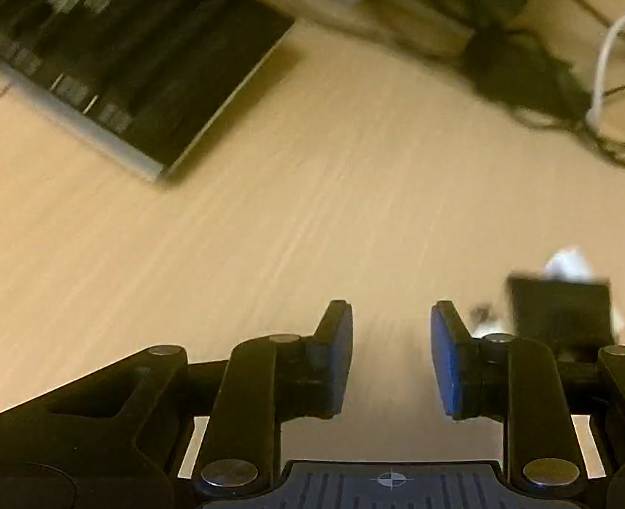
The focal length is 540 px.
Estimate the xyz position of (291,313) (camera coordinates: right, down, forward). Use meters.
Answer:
(-0.010, 0.026, 0.240)

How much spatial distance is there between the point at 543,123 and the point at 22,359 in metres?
0.400

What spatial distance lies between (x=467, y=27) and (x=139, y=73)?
0.313 meters

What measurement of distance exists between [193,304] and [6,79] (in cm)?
15.8

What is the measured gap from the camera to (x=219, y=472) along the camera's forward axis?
0.219ft

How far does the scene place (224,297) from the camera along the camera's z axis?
0.233m

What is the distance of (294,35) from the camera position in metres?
0.363

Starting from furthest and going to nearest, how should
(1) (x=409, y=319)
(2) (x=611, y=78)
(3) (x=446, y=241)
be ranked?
(2) (x=611, y=78)
(3) (x=446, y=241)
(1) (x=409, y=319)

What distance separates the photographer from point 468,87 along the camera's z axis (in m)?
0.399

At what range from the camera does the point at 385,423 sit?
0.739 feet

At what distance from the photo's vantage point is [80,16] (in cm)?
24.6

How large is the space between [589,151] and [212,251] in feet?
1.094

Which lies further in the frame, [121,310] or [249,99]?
[249,99]

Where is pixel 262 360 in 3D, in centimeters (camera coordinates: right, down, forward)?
(-0.9, 1.9, 9.5)

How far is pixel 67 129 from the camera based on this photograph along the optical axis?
9.74 inches

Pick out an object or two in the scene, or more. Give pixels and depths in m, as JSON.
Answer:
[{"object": "black keyboard", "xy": [53, 7], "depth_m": 0.246}]

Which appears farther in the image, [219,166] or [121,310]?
[219,166]

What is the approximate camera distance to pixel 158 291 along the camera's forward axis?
0.732 ft
